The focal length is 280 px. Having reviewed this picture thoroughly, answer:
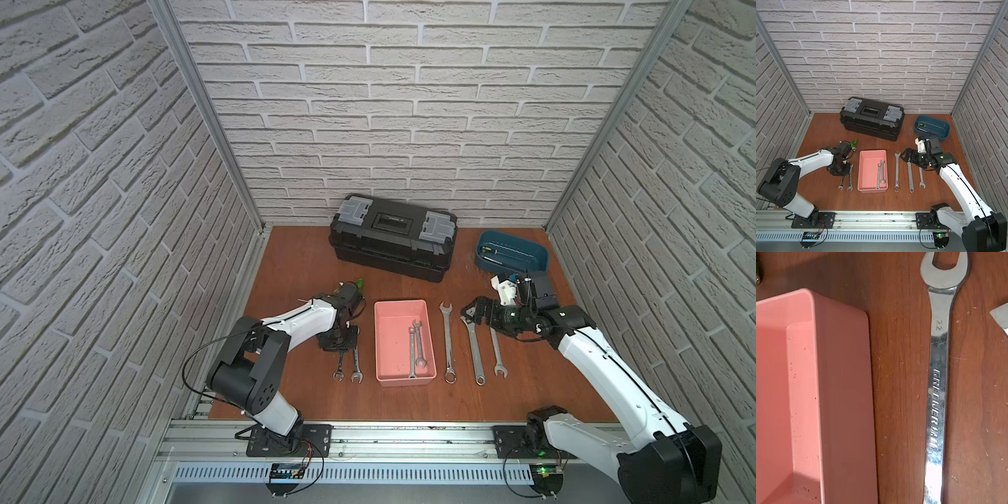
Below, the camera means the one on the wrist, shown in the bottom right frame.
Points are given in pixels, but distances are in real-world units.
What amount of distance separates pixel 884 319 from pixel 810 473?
8.12 inches

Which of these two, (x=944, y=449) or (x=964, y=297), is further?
(x=944, y=449)

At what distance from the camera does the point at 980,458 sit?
23.2cm

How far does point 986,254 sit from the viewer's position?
0.21 m

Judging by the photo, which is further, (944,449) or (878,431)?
(878,431)

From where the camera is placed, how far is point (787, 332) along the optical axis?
14.25 inches

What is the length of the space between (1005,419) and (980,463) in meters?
0.04

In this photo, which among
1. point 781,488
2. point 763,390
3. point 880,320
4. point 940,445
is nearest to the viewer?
point 940,445

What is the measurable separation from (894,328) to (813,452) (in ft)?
0.60

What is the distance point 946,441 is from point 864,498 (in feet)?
0.32

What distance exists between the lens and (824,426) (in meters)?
0.22

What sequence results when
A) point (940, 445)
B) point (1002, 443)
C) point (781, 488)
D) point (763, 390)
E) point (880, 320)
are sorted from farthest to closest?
point (781, 488) → point (763, 390) → point (880, 320) → point (940, 445) → point (1002, 443)

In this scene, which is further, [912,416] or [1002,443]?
[912,416]

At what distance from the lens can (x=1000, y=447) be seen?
22.1 centimetres

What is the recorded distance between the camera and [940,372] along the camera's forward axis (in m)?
0.24

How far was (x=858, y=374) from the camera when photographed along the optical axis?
0.874 ft

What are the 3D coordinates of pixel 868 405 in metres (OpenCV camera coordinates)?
(-0.013, 0.025, 0.282)

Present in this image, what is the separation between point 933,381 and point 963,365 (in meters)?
0.03

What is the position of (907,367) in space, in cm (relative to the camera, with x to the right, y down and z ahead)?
(2.4, -1.0, 26.4)

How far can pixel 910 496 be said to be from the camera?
0.28m

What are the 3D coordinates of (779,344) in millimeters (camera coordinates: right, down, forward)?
(-131, -40, 355)

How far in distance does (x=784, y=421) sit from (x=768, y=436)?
28 mm

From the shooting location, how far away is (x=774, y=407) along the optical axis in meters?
0.35
